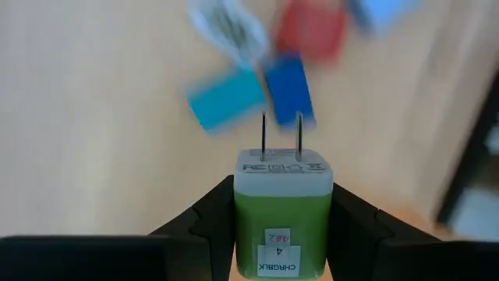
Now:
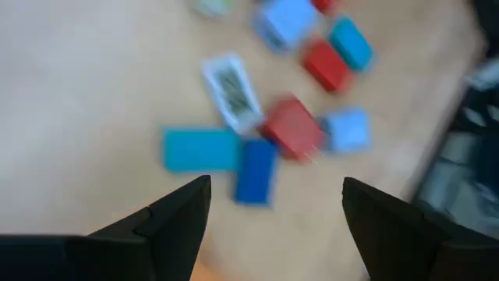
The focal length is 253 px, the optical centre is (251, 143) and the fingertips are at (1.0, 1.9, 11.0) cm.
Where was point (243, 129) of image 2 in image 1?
[257, 58]
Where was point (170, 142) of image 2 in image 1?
[197, 105]
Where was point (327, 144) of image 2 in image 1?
[358, 21]
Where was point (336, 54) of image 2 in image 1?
out of view
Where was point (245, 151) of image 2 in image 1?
[268, 78]
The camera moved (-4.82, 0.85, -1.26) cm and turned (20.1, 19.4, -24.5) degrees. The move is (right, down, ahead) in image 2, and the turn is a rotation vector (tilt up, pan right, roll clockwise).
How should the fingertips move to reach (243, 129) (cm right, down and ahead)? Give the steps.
In image 1: (257, 58)
Lens distortion: small
With the camera's turn undone = (257, 58) rotated by (-20.1, -19.4, 24.5) degrees = (189, 138)
Shift in x = 189 - 243 = -54 px
Pixels from centre = 189 - 251 = -62 px
Depth = (focal length * move right - pixels from centre * move ahead) / shift = (253 * (-4.82) - (-62) * (-1.26)) / (-54) = (-1219.46 - 78.12) / (-54) = -1297.58 / (-54) = 24.0 cm
Right of the camera = (x - centre x) * depth / focal length = (243 - 251) * 24.0 / 253 = -0.8 cm
Down from the camera = (y - centre y) * depth / focal length = (129 - 143) * 24.0 / 253 = -1.3 cm
Offset = (right, down, depth) - fingertips = (-0.8, -1.3, 24.0) - (1.0, 1.9, 11.0) = (-1.8, -3.2, 13.0) cm
Between the fingers? no
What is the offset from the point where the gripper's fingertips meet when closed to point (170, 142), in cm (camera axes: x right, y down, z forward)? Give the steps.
In image 1: (197, 105)
Lens distortion: small
With the camera's turn undone = (197, 105) rotated by (-20.1, -19.4, 24.5) degrees = (104, 152)
Shift in x = 104 - 170 = -66 px
Pixels from centre = 104 - 251 = -147 px
Depth = (focal length * move right - pixels from centre * move ahead) / shift = (253 * (-4.82) - (-147) * (-1.26)) / (-66) = (-1219.46 - 185.22) / (-66) = -1404.68 / (-66) = 21.3 cm
Right of the camera = (x - centre x) * depth / focal length = (170 - 251) * 21.3 / 253 = -6.8 cm
Down from the camera = (y - centre y) * depth / focal length = (142 - 143) * 21.3 / 253 = -0.1 cm
Offset = (right, down, depth) - fingertips = (-6.8, -0.1, 21.3) - (1.0, 1.9, 11.0) = (-7.8, -2.0, 10.3) cm
Between the fingers? no
